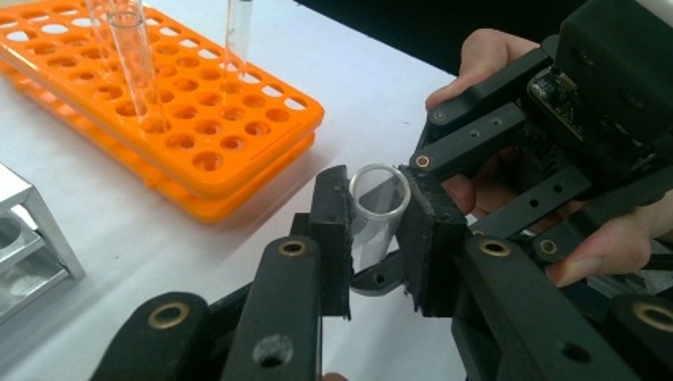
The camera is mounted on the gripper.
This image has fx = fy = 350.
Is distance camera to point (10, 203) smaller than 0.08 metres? no
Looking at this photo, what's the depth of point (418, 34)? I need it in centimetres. 96.4 centimetres
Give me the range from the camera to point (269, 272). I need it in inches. 2.6 inches
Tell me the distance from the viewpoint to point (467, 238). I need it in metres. 0.078 metres
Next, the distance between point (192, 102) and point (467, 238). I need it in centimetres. 21.8 centimetres
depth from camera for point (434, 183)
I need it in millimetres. 99 millimetres
